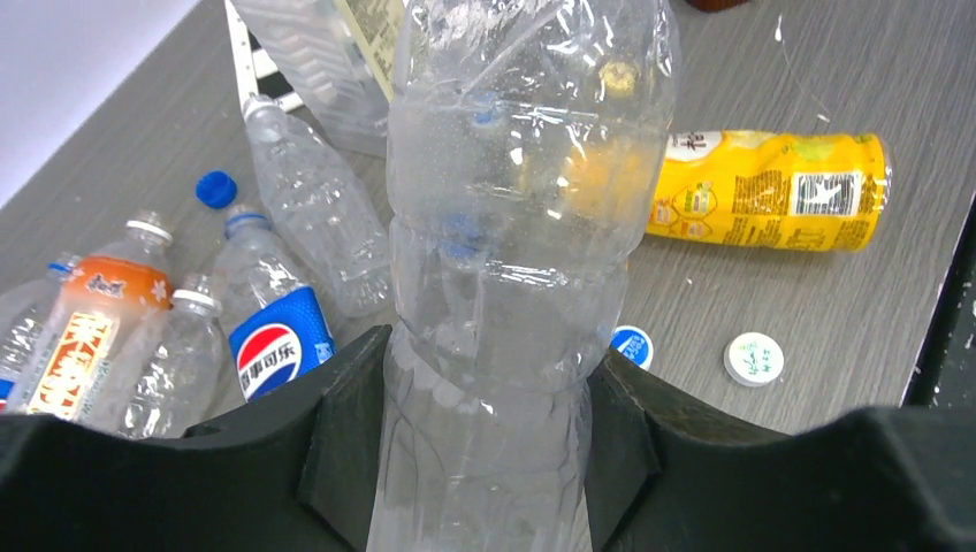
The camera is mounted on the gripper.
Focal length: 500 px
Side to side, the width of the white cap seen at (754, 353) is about 3.2 cm.
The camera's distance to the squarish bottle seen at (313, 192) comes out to 34.1 cm.
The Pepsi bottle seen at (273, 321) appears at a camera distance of 30.9 cm.
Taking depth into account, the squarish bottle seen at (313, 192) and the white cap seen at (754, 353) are 29.7 cm apart.
